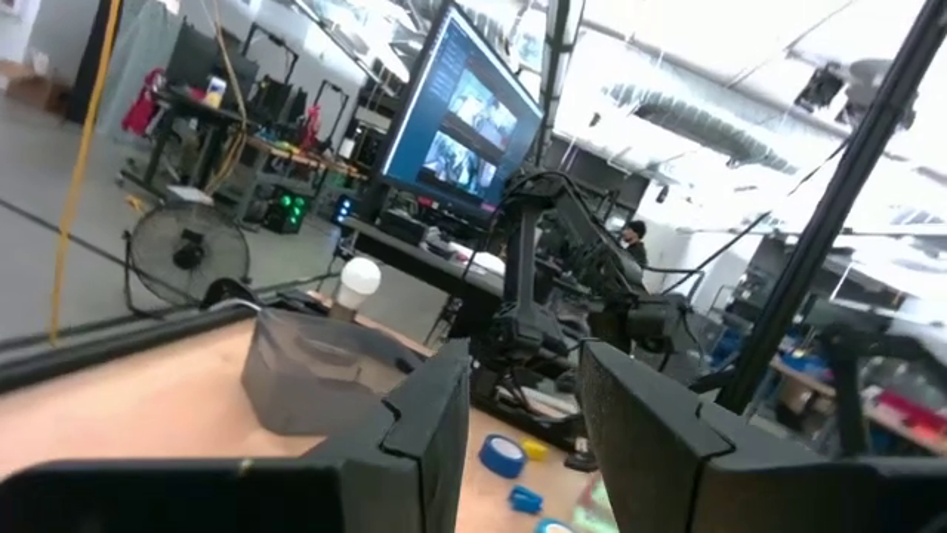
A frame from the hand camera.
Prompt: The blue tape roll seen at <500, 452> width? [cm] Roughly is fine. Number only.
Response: 6

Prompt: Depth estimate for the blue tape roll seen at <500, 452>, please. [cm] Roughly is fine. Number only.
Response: 61

